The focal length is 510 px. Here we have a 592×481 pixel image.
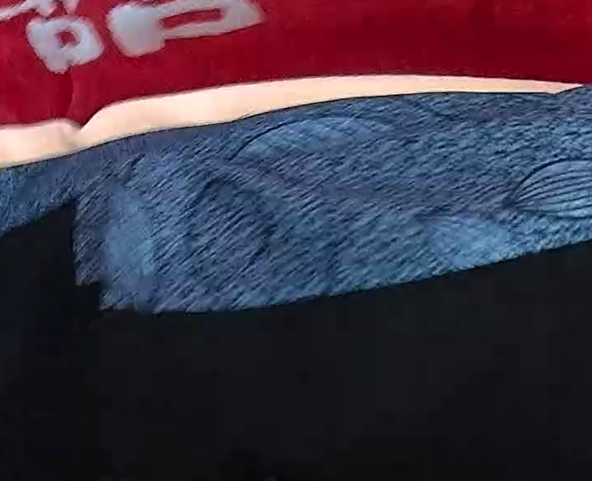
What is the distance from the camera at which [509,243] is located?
0.155 metres

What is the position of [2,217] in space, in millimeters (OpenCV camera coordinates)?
(-137, -17, 214)

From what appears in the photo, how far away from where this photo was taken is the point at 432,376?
0.141 m

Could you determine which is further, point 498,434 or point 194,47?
point 194,47

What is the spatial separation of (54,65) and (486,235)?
21.9 centimetres

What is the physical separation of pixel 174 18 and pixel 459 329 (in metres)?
0.170

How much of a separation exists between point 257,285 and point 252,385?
0.104ft

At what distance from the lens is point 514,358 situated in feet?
0.461

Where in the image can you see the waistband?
(369, 199)

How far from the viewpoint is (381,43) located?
8.02 inches

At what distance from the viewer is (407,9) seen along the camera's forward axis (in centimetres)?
18.9

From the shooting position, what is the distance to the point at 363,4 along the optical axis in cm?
19.1

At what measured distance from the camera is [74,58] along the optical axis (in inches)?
9.12

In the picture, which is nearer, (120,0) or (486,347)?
(486,347)

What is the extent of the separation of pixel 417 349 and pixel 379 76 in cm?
12.3

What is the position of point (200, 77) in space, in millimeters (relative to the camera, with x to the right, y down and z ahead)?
(-42, -79, 231)

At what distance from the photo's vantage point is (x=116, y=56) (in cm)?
22.6

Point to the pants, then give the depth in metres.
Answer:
(369, 422), 0.138 metres
